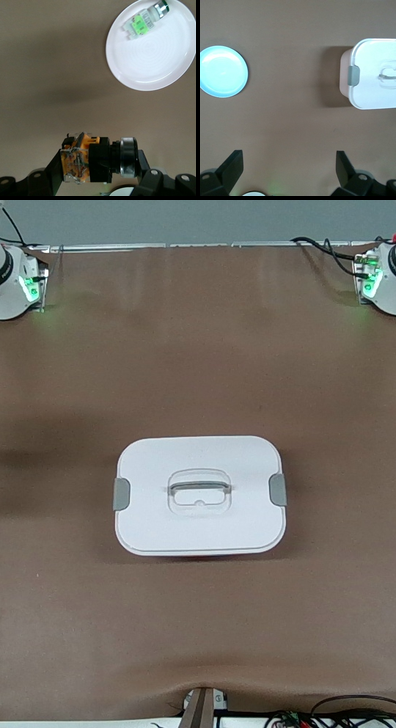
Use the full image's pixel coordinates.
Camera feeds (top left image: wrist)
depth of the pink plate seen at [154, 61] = 34 centimeters.
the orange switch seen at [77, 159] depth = 13 centimeters.
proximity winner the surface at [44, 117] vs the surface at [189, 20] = The surface at [189, 20].
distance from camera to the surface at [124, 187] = 55 centimeters.
